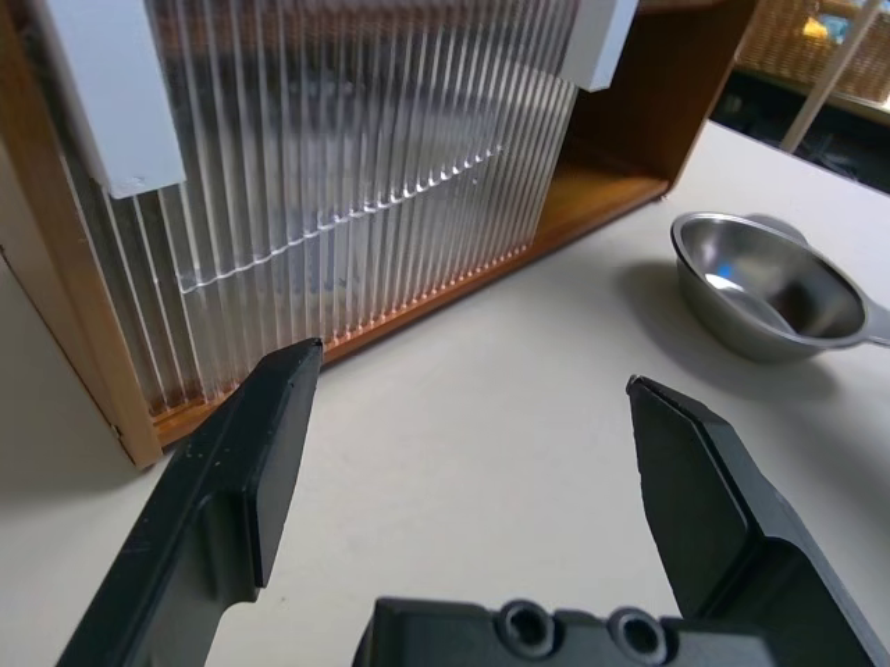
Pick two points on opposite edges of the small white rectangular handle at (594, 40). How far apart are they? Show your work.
Physical size ≈ 2.5 cm
Endpoints: (572, 34), (621, 48)
Apparent size = √((621 - 572)² + (48 - 34)²) = 51 px
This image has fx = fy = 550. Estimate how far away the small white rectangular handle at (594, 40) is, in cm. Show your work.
Distance = focal length × physical size / apparent size = 550 × 2.5 / 51 = 27.0 cm
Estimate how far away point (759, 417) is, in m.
0.305
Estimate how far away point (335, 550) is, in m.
0.210
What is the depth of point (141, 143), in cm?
13.1
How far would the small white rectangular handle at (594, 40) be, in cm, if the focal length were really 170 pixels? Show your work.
Distance = focal length × physical size / apparent size = 170 × 2.5 / 51 = 8.3 cm
